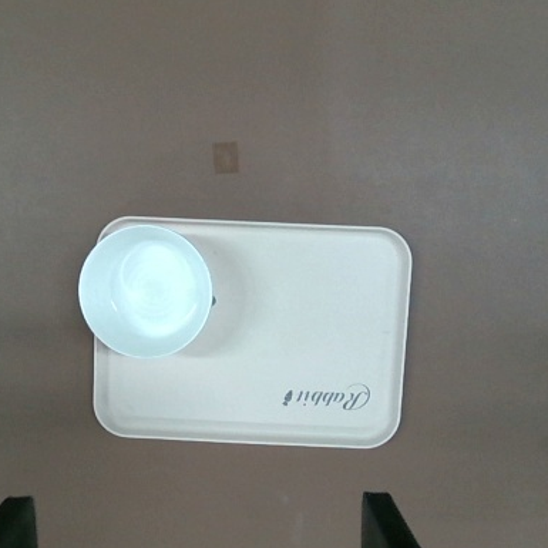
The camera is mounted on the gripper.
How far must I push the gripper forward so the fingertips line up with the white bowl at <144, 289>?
Roughly 37.1 cm.
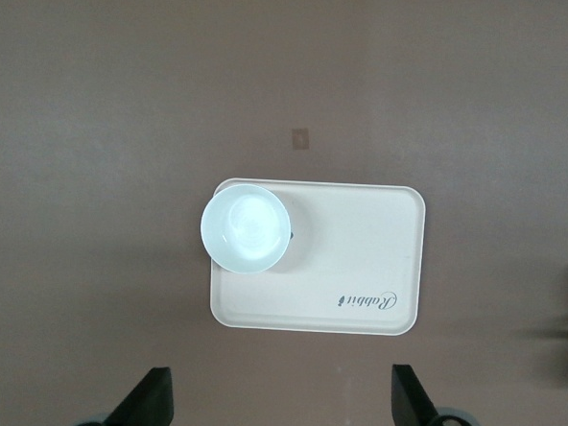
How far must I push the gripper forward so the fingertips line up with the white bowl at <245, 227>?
Roughly 37.2 cm.
